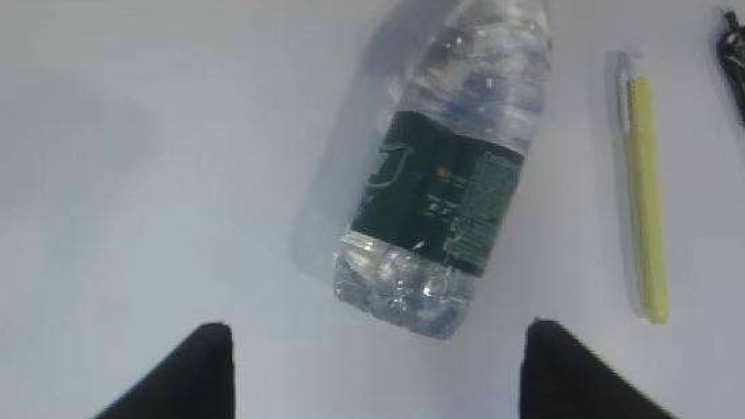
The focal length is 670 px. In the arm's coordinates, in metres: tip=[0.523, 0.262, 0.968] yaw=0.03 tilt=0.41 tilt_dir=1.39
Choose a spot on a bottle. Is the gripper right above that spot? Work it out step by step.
Bottle: pixel (418, 242)
Going straight down, the gripper lands at: (339, 284)
Offset right in the image ≈ 0.030 m
Offset up in the image ≈ 0.018 m
Image right, in the arm's axes = (cos(yaw), sin(yaw)) = (cos(0.03), sin(0.03)) = (1.000, 0.030)
Image up, in the arm's axes = (-sin(yaw), cos(yaw)) = (-0.030, 1.000)
Move = offset right × image right + offset up × image up = 0.030 × (1.000, 0.030) + 0.018 × (-0.030, 1.000) = (0.029, 0.019) m
Goal = tip + move = (0.523, 0.262) + (0.029, 0.019) = (0.552, 0.281) m
Distance to move = √(0.029² + 0.019²) = 0.035 m
Lined up (within 0.02 m)? 0.035 ≥ 0.02, so no
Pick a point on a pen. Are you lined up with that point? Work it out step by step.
Pen: pixel (633, 86)
Going straight down, the gripper lands at: (339, 284)
Offset right in the image ≈ 0.139 m
Offset up in the image ≈ 0.090 m
Image right, in the arm's axes = (cos(yaw), sin(yaw)) = (cos(0.03), sin(0.03)) = (1.000, 0.030)
Image up, in the arm's axes = (-sin(yaw), cos(yaw)) = (-0.030, 1.000)
Move = offset right × image right + offset up × image up = 0.139 × (1.000, 0.030) + 0.090 × (-0.030, 1.000) = (0.136, 0.094) m
Goal = tip + move = (0.523, 0.262) + (0.136, 0.094) = (0.659, 0.356) m
Distance to move = √(0.136² + 0.094²) = 0.165 m
Lined up (within 0.02 m)? 0.165 ≥ 0.02, so no
